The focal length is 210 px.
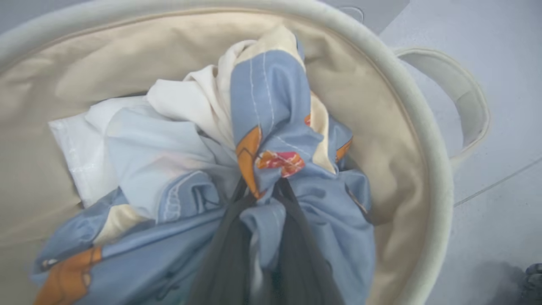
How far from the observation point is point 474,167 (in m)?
0.373

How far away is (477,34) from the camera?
0.433 m

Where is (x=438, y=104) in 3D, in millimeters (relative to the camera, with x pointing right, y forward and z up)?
(314, 376, 77)

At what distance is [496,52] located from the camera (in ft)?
1.401

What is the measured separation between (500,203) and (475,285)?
15.6 centimetres

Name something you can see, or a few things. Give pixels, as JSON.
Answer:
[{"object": "plain white cloth", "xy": [93, 143]}, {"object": "basket", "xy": [427, 178]}]

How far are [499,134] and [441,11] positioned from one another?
28.8 cm

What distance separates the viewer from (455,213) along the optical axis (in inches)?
13.99

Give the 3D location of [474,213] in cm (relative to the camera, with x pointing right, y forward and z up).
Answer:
(36.9, 35.7, -12.1)

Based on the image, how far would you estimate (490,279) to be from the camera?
338 millimetres

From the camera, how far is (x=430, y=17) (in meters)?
0.432

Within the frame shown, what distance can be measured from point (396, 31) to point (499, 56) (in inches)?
9.76

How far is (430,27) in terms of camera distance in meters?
0.426

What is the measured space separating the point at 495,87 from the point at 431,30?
17.8 cm

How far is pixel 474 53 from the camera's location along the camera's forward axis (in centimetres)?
42.2
